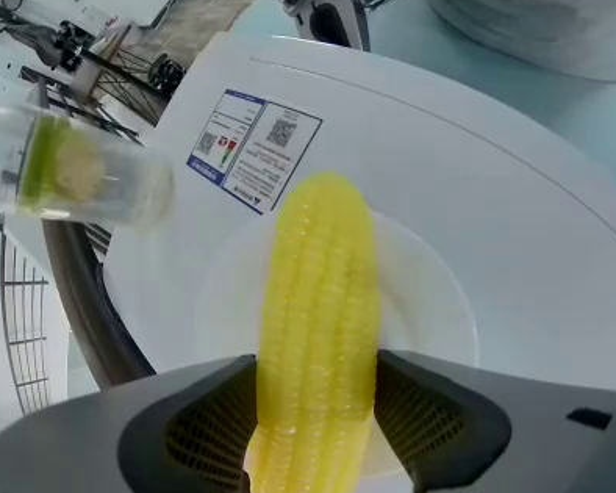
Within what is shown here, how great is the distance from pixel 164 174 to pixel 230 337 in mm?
136

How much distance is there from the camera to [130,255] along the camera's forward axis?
0.634ft

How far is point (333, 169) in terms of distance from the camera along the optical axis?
126 mm

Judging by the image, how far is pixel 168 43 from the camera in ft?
6.418

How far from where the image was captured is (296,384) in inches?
4.03

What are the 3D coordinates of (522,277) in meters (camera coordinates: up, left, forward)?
(-0.016, -0.103, 0.090)

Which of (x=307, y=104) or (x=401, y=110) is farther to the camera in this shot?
(x=307, y=104)

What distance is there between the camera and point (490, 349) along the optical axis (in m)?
0.094

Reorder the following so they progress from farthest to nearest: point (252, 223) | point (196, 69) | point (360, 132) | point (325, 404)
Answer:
1. point (196, 69)
2. point (252, 223)
3. point (360, 132)
4. point (325, 404)

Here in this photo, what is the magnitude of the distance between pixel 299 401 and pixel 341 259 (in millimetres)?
71

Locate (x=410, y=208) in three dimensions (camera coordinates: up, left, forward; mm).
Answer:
(19, -51, 112)

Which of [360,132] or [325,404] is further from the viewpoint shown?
[360,132]

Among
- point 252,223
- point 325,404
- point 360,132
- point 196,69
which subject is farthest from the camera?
point 196,69

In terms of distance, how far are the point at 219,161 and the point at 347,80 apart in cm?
10.1

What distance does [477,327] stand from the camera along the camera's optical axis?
9.7 centimetres

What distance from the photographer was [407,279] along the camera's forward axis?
11.1cm

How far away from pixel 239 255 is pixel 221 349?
0.215 ft

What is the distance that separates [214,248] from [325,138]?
100mm

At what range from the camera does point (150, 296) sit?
7.08 inches

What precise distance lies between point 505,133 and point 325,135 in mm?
99

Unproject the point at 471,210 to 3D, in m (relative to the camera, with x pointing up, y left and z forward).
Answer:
(0.017, -0.079, 0.101)

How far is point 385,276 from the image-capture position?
4.44 inches

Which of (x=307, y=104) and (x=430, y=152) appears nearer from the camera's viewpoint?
(x=430, y=152)
